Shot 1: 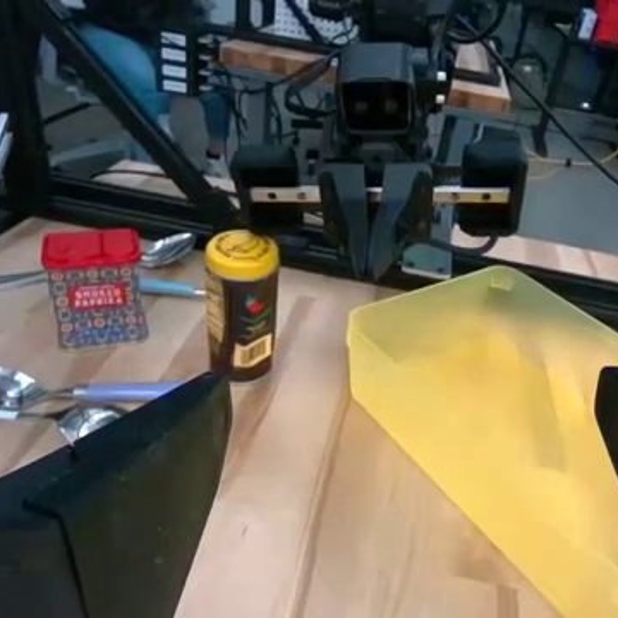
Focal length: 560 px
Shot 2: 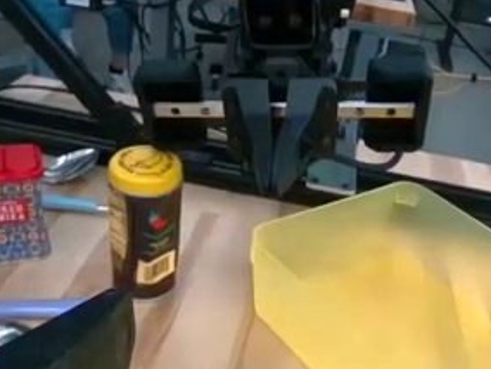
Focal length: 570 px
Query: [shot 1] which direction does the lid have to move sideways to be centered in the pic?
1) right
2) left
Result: 1) right
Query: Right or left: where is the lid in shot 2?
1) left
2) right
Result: 1) left
